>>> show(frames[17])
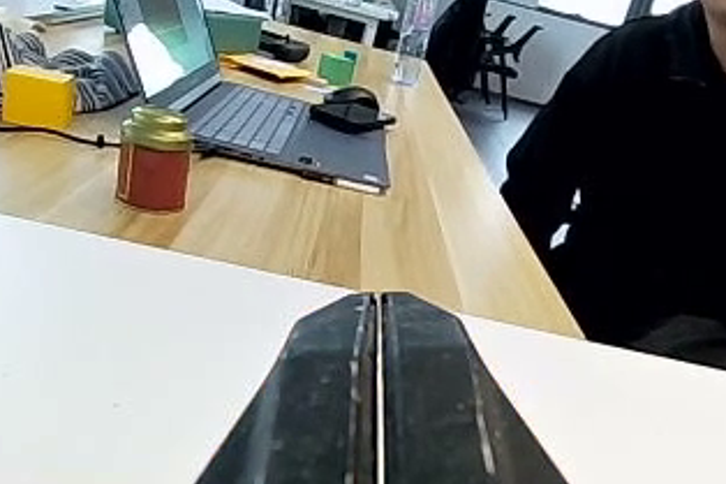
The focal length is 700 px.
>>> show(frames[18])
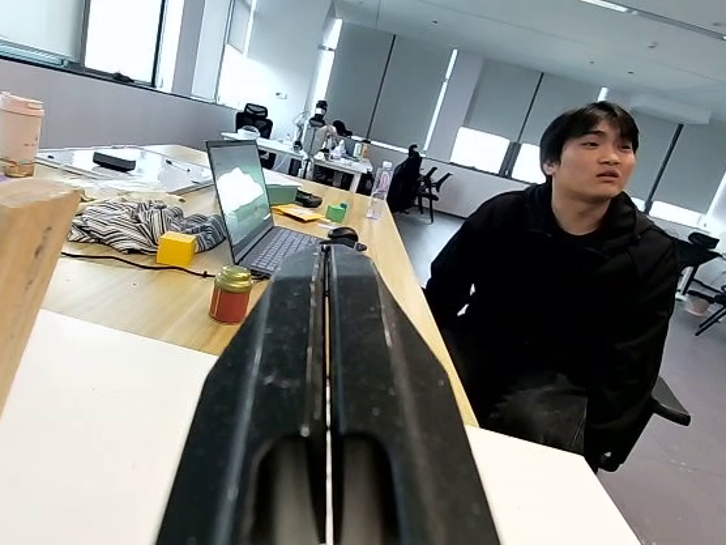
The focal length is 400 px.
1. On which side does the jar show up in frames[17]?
left
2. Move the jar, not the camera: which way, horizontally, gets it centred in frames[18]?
right
